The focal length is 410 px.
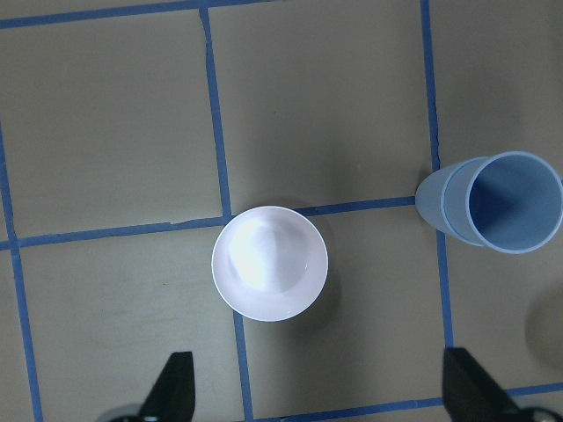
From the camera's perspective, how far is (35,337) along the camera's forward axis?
18.09 inches

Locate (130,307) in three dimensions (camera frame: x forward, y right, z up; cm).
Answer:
(45.9, -17.6, -10.9)

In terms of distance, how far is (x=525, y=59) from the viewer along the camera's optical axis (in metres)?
0.449

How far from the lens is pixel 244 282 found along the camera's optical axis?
0.456m

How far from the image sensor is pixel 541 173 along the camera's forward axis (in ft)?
1.112

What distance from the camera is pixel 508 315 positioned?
1.560 feet

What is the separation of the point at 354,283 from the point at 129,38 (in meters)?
0.361

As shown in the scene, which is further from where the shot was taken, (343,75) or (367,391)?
(367,391)

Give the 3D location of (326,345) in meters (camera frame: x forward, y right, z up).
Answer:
(0.472, 0.044, -0.156)

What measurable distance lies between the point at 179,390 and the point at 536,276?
0.474 meters

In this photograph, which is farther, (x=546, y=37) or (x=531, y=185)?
(x=546, y=37)

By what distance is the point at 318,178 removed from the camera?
0.456 meters

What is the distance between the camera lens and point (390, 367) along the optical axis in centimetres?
47.6

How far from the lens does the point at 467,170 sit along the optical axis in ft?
1.122

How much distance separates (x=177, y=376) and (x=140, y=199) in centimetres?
35.9

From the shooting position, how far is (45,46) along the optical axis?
434 millimetres

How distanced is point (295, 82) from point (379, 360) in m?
0.328

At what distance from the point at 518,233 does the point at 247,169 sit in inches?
10.68

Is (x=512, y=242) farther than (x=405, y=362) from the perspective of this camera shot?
No

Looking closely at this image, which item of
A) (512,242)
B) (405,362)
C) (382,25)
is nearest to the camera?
(512,242)

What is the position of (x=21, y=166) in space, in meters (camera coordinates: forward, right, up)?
(0.445, -0.290, 0.047)

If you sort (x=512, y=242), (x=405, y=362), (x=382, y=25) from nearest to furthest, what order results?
(x=512, y=242), (x=382, y=25), (x=405, y=362)

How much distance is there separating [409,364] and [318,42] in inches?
14.83
